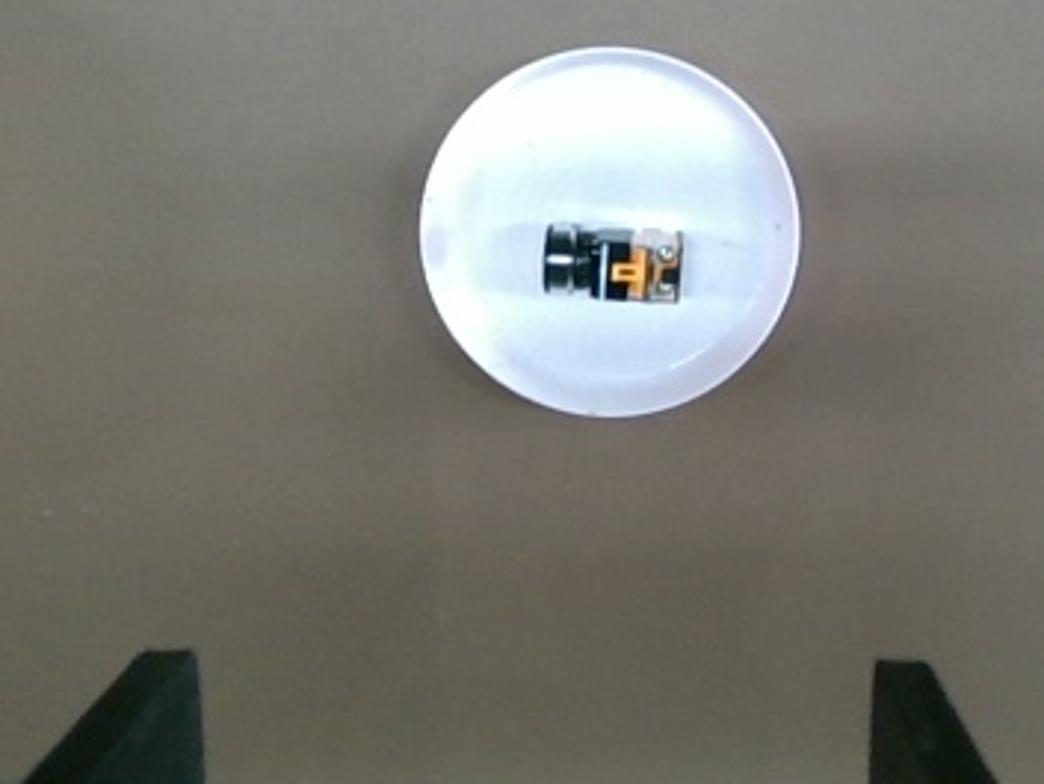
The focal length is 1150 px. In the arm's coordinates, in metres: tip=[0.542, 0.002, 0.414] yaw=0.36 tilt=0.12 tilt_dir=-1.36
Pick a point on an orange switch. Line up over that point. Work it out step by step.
Orange switch: at (616, 264)
Spot straight below the gripper: (606, 196)
Gap right in the picture ≈ 0.005 m
Gap up in the picture ≈ -0.027 m
Picture right, in the arm's axes = (cos(yaw), sin(yaw)) = (cos(0.36), sin(0.36)) = (0.936, 0.352)
Picture up, in the arm's axes = (-sin(yaw), cos(yaw)) = (-0.352, 0.936)
Move = gap right * picture right + gap up * picture up = 0.005 * (0.936, 0.352) + (-0.027) * (-0.352, 0.936) = (0.014, -0.024) m
Target = tip + move = (0.542, 0.002) + (0.014, -0.024) = (0.556, -0.022) m
Distance to move = sqrt(0.014^2 + (-0.024)^2) = 0.028 m
Lined up before moving (within 0.02 m)? 0.028 >= 0.02, so no
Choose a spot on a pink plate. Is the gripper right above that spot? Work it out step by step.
Pink plate: at (483, 312)
Spot straight below the gripper: (606, 196)
Gap right in the picture ≈ -0.064 m
Gap up in the picture ≈ -0.058 m
Picture right, in the arm's axes = (cos(yaw), sin(yaw)) = (cos(0.36), sin(0.36)) = (0.936, 0.352)
Picture up, in the arm's axes = (-sin(yaw), cos(yaw)) = (-0.352, 0.936)
Move = gap right * picture right + gap up * picture up = -0.064 * (0.936, 0.352) + (-0.058) * (-0.352, 0.936) = (-0.039, -0.077) m
Target = tip + move = (0.542, 0.002) + (-0.039, -0.077) = (0.503, -0.075) m
Distance to move = sqrt((-0.039)^2 + (-0.077)^2) = 0.086 m
Lined up (within 0.02 m)? 0.086 >= 0.02, so no
